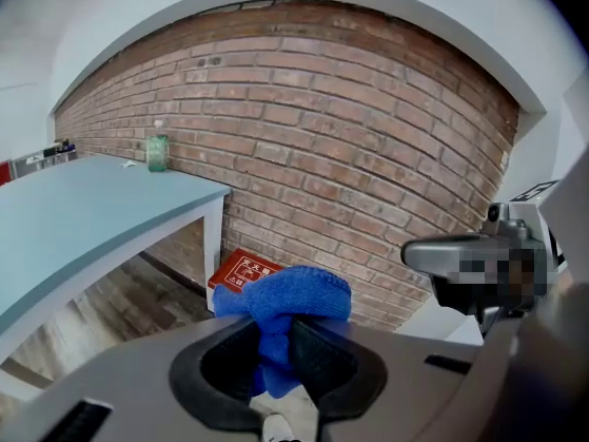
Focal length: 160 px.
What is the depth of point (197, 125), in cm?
49.2
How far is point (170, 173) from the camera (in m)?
0.56
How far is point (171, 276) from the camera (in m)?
0.99
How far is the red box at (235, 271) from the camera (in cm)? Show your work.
True size ≈ 21.6 cm
Opposite edges: (207, 287), (261, 257)
Size in pixels = sqrt((261 - 207)^2 + (287 - 257)^2) = 62 px
Depth = focal length * true size / size in pixels = 160 * 21.6 / 62 = 55.7 cm
